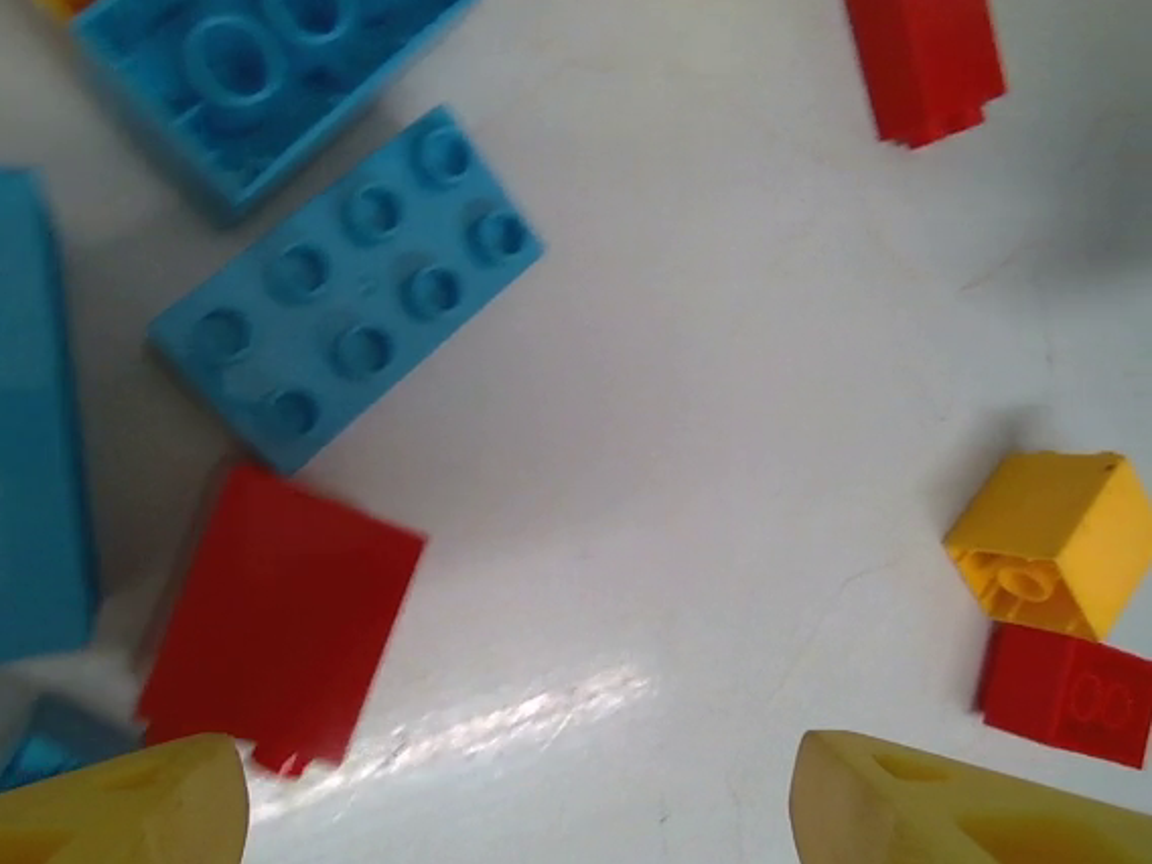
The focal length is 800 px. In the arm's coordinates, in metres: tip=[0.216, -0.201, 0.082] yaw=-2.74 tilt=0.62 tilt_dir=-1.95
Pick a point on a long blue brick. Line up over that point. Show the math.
Long blue brick: at (234, 84)
Spot straight below the gripper: (358, 652)
Error right in the image ≈ -0.024 m
Error up in the image ≈ 0.096 m
Image right, in the arm's axes = (cos(yaw), sin(yaw)) = (cos(-2.74), sin(-2.74)) = (-0.920, -0.391)
Image up, in the arm's axes = (-sin(yaw), cos(yaw)) = (0.391, -0.920)
Move = error right × image right + error up × image up = -0.024 × (-0.920, -0.391) + 0.096 × (0.391, -0.920) = (0.060, -0.079) m
Target = tip + move = (0.216, -0.201) + (0.060, -0.079) = (0.276, -0.280) m
Length of the move = √(0.060² + (-0.079)²) = 0.099 m
Lined up already (within 0.02 m)? 0.099 ≥ 0.02, so no
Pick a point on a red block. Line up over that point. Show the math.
Red block: at (284, 611)
Spot straight below the gripper: (358, 652)
Error right in the image ≈ -0.020 m
Error up in the image ≈ 0.015 m
Image right, in the arm's axes = (cos(yaw), sin(yaw)) = (cos(-2.74), sin(-2.74)) = (-0.920, -0.391)
Image up, in the arm's axes = (-sin(yaw), cos(yaw)) = (0.391, -0.920)
Move = error right × image right + error up × image up = -0.020 × (-0.920, -0.391) + 0.015 × (0.391, -0.920) = (0.024, -0.006) m
Target = tip + move = (0.216, -0.201) + (0.024, -0.006) = (0.240, -0.207) m
Length of the move = √(0.024² + (-0.006)²) = 0.025 m
Lined up already (within 0.02 m)? 0.025 ≥ 0.02, so no
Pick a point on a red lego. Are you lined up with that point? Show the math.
Red lego: at (1067, 692)
Spot straight below the gripper: (358, 652)
Error right in the image ≈ 0.192 m
Error up in the image ≈ -0.028 m
Image right, in the arm's axes = (cos(yaw), sin(yaw)) = (cos(-2.74), sin(-2.74)) = (-0.920, -0.391)
Image up, in the arm's axes = (-sin(yaw), cos(yaw)) = (0.391, -0.920)
Move = error right × image right + error up × image up = 0.192 × (-0.920, -0.391) + (-0.028) × (0.391, -0.920) = (-0.188, -0.049) m
Target = tip + move = (0.216, -0.201) + (-0.188, -0.049) = (0.028, -0.250) m
Length of the move = √((-0.188)² + (-0.049)²) = 0.194 m
Lined up (within 0.02 m)? 0.194 ≥ 0.02, so no
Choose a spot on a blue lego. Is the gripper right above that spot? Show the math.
Blue lego: at (311, 325)
Spot straight below the gripper: (358, 652)
Error right in the image ≈ -0.013 m
Error up in the image ≈ 0.059 m
Image right, in the arm's axes = (cos(yaw), sin(yaw)) = (cos(-2.74), sin(-2.74)) = (-0.920, -0.391)
Image up, in the arm's axes = (-sin(yaw), cos(yaw)) = (0.391, -0.920)
Move = error right × image right + error up × image up = -0.013 × (-0.920, -0.391) + 0.059 × (0.391, -0.920) = (0.035, -0.049) m
Target = tip + move = (0.216, -0.201) + (0.035, -0.049) = (0.251, -0.250) m
Length of the move = √(0.035² + (-0.049)²) = 0.060 m
Lined up (within 0.02 m)? 0.060 ≥ 0.02, so no
